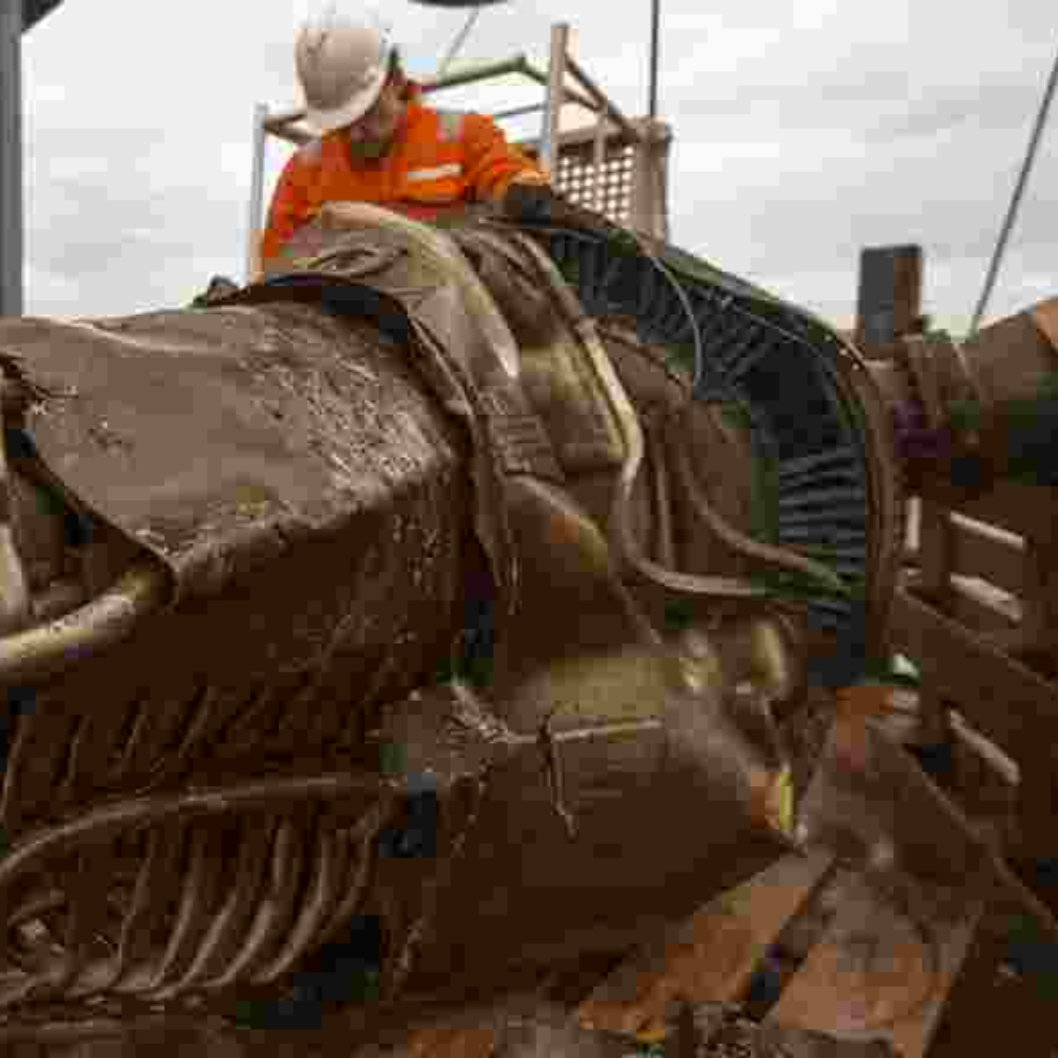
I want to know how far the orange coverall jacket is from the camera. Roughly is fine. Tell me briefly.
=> It's about 9 feet away.
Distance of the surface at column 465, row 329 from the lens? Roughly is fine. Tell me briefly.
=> About 5 feet from the camera.
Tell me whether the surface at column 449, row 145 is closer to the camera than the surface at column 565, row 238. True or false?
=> False
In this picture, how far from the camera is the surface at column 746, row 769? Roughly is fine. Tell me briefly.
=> The surface at column 746, row 769 sits about 5 feet away.
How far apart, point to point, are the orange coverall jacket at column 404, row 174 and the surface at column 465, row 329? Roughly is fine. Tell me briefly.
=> Just about 5 feet.
